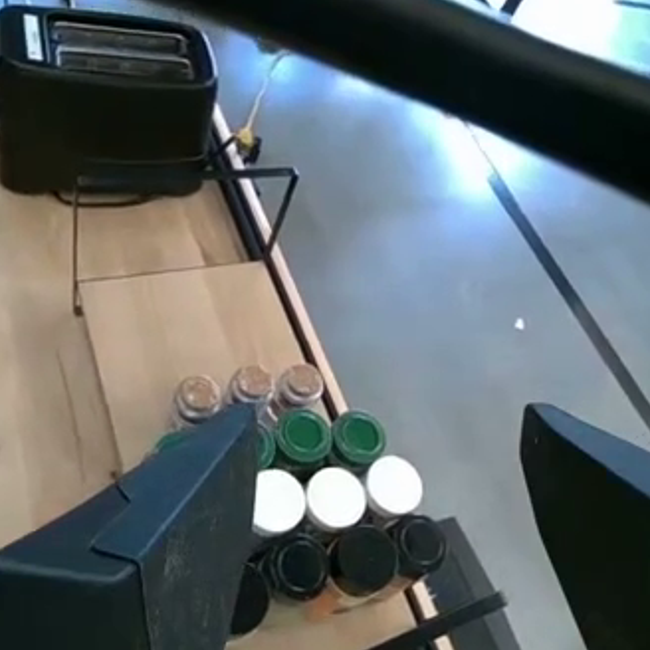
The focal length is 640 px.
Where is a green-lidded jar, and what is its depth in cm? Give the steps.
Pixel: (357, 433)
Opposite edges: (356, 470), (360, 411)
Size in the image = sqrt((360 - 356)^2 + (470 - 411)^2) = 59 px
Real size: about 4.7 cm
Distance from the camera = focal length * real size / size in the image = 640 * 4.7 / 59 = 51.0 cm
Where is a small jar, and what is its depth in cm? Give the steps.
Pixel: (393, 482)
Opposite edges: (383, 456), (403, 517)
Size in the image = sqrt((403 - 383)^2 + (517 - 456)^2) = 64 px
Real size: about 4.7 cm
Distance from the camera = focal length * real size / size in the image = 640 * 4.7 / 64 = 47.0 cm
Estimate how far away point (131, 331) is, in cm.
61.0
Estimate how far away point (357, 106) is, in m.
2.471
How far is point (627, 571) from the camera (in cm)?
7.5
